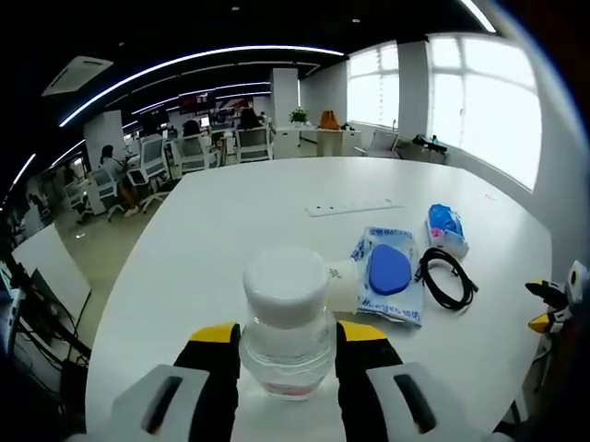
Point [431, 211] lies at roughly 39.8 centimeters from the camera.
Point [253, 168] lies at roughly 84.8 centimeters from the camera.
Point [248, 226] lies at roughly 43.9 centimeters from the camera.
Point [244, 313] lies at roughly 25.1 centimeters from the camera.
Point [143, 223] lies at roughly 213.7 centimeters from the camera.
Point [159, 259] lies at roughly 34.3 centimeters from the camera.
